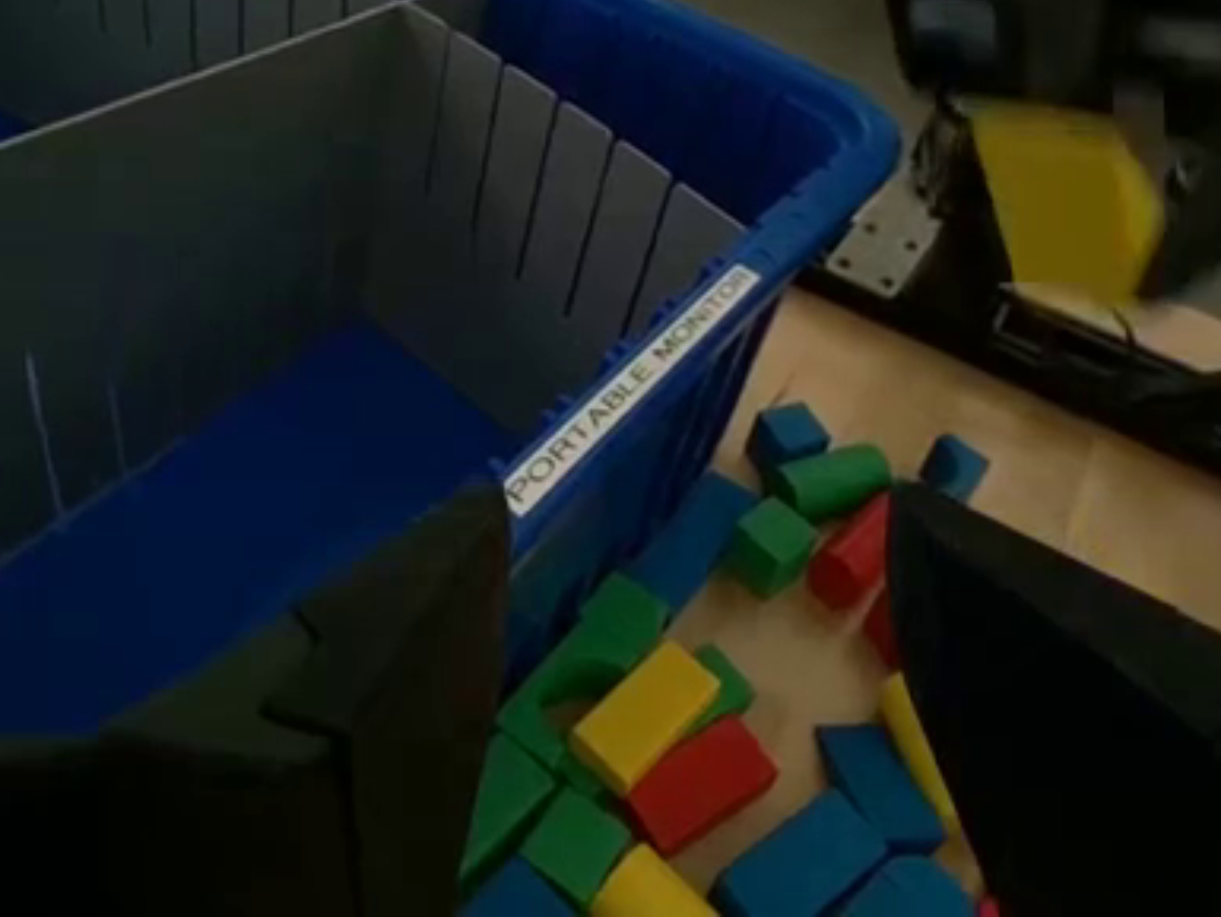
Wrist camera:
Prompt: How far apart are the red block located at (715, 772) and the yellow block located at (664, 693) in real space, point to point?
Response: approx. 1.4 inches

Prompt: The yellow block located at (664, 693) width?
Response: approx. 1.2 inches

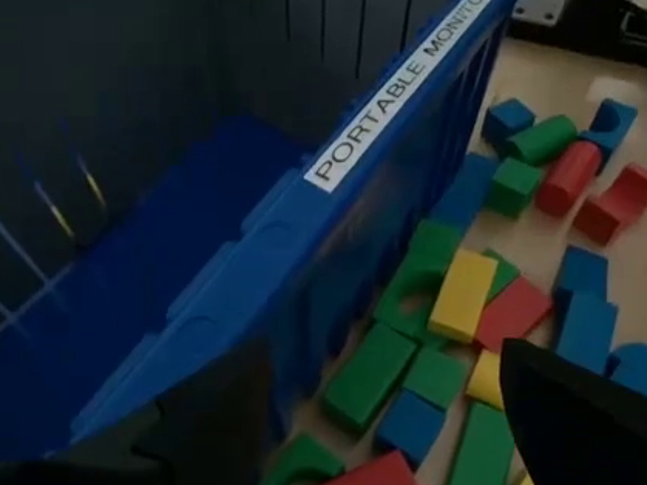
Prompt: How far apart are the red block located at (518, 308) and the small yellow block located at (459, 303) in real space, point to point?
Response: approx. 1.8 inches

Prompt: The small yellow block located at (459, 303) width?
Response: approx. 1.1 inches

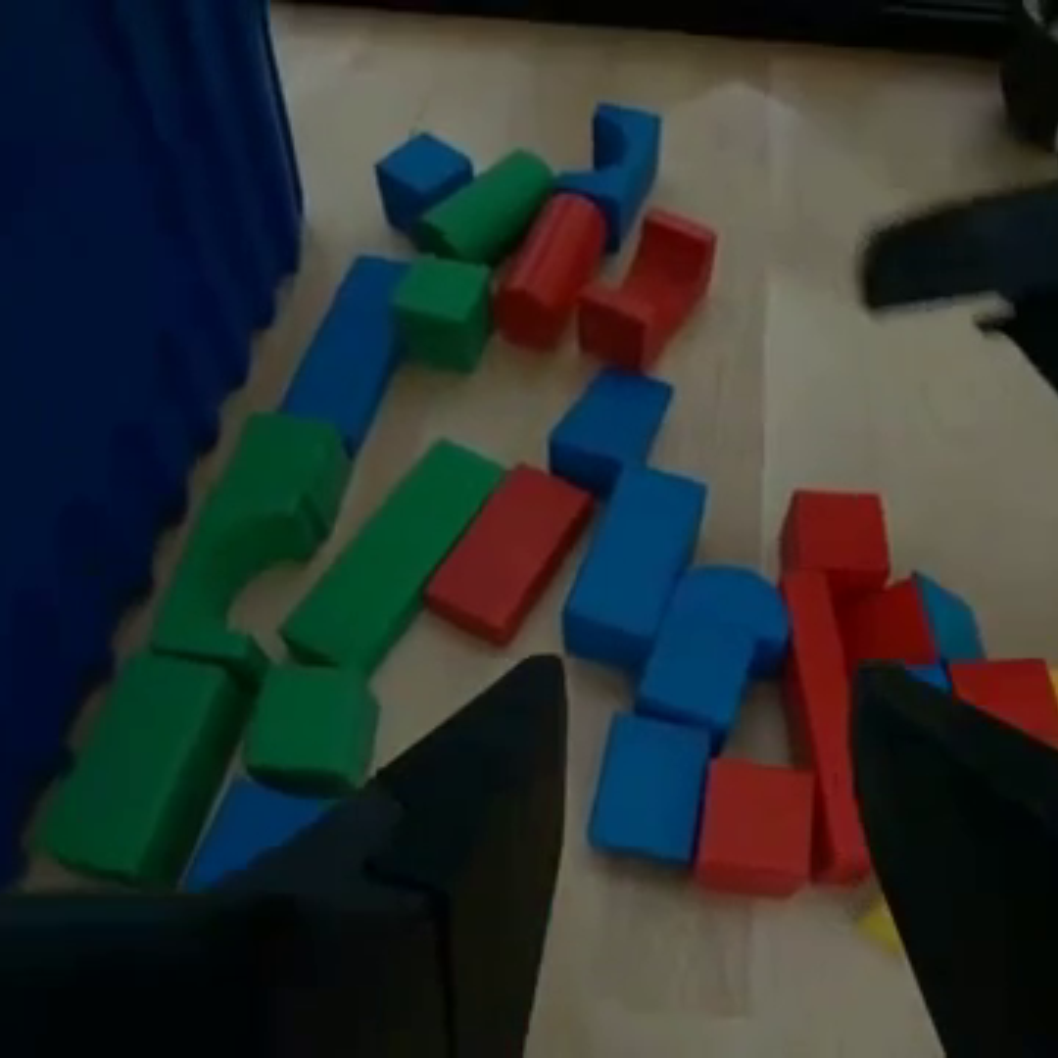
Prompt: How far apart are the blue block located at (645, 809) and the small red block located at (756, 809) in real space, point to point?
Response: approx. 1.2 inches

Prompt: The blue block located at (645, 809) width?
Response: approx. 1.1 inches

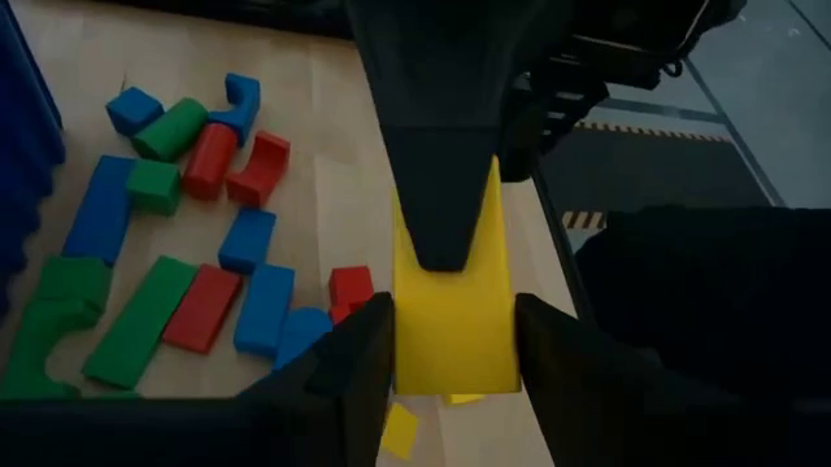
Prompt: How far apart are the red block located at (195, 323) and the blue block located at (101, 215) in real space, point to point?
Response: approx. 4.3 inches

